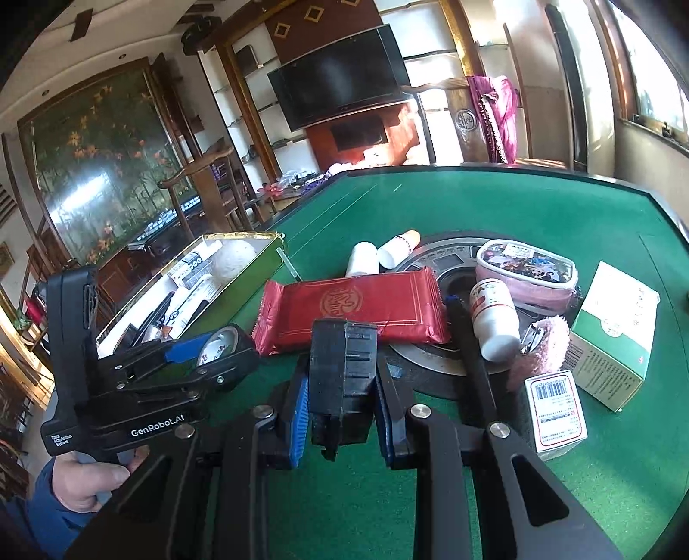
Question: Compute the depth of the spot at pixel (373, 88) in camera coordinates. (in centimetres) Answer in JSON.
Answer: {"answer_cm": 163.3}

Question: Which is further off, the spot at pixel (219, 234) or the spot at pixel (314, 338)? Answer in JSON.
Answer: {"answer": "spot at pixel (219, 234)"}

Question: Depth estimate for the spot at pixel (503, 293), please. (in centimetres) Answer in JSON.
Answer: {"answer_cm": 17.5}

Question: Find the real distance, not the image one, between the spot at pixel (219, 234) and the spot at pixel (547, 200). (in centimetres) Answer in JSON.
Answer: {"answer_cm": 59.2}

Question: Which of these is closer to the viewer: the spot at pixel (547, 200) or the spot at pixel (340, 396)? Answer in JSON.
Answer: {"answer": "spot at pixel (340, 396)"}

